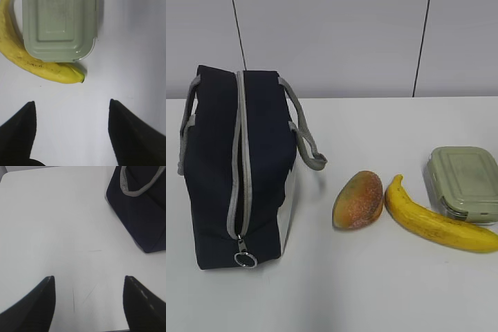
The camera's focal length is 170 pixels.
- Euclidean the point at <115, 16>–the pale sage-green ribbed lid at <59, 29>: 10 cm
- distance camera to the point at <163, 14>: 25 cm
- d(the long curved yellow banana at <31, 60>, the point at <163, 14>): 21 cm
